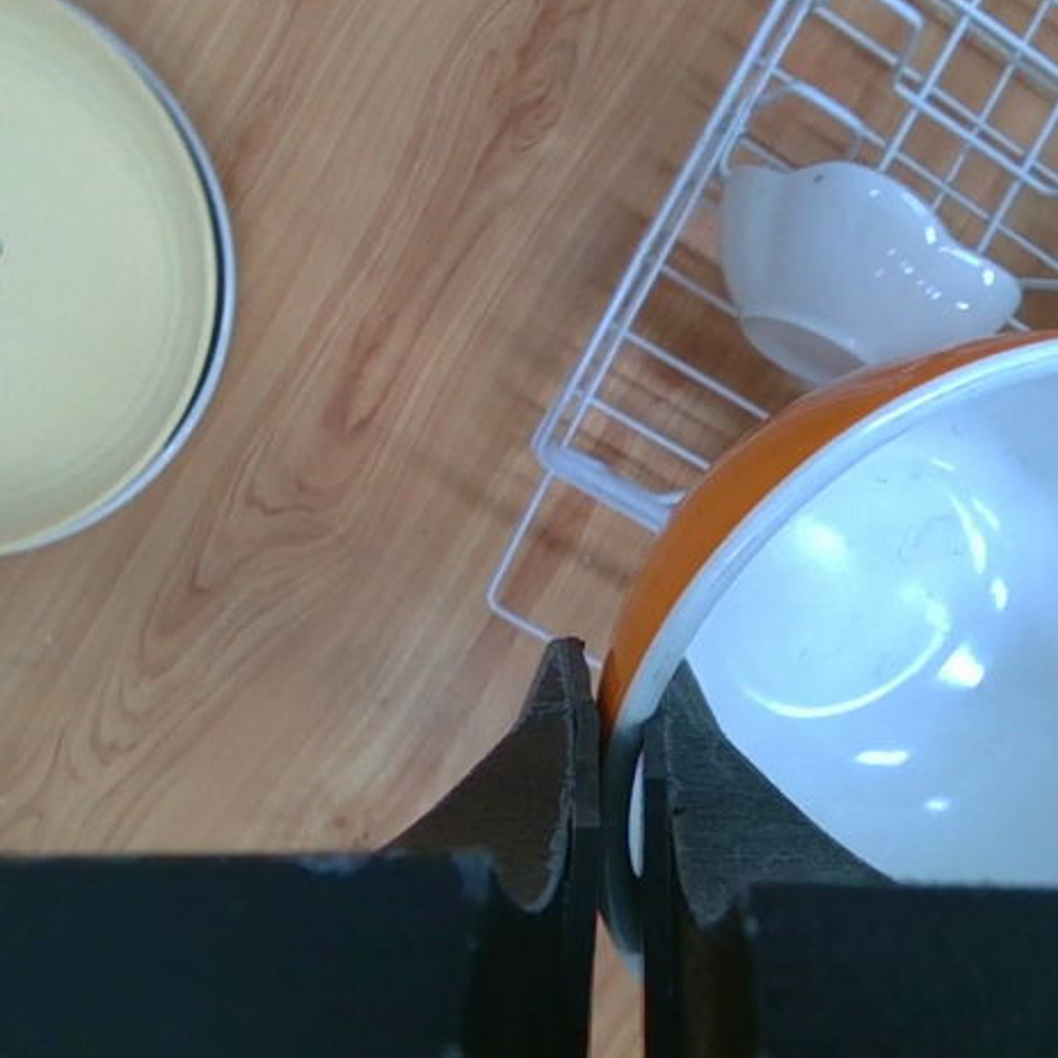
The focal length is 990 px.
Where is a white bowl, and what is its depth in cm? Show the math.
Pixel: (858, 284)
Opposite edges: (730, 289), (945, 227)
Size in the image = √((945 - 730)² + (289 - 227)²) = 224 px
Physical size ≈ 6.6 cm
Depth = focal length × physical size / size in the image = 990 × 6.6 / 224 = 29.2 cm
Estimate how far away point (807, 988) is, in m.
0.031
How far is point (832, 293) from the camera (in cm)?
28.4
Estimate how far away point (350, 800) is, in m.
0.398
